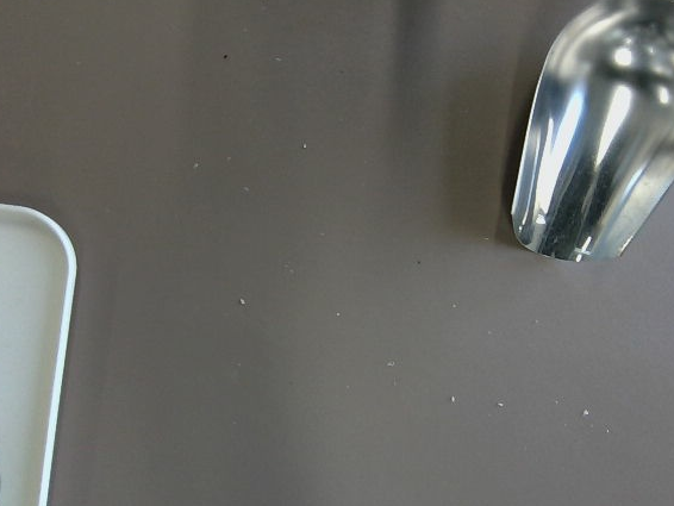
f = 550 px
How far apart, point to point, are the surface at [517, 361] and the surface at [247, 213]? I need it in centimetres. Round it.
Approx. 18 centimetres.
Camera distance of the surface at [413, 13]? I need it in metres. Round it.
Approx. 0.33 metres.
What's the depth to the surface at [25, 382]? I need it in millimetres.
Approx. 321 millimetres.
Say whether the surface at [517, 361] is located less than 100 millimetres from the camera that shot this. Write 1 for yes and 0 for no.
0
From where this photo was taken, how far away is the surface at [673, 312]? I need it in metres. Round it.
Approx. 0.33 metres.
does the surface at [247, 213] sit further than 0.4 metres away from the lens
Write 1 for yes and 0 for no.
0
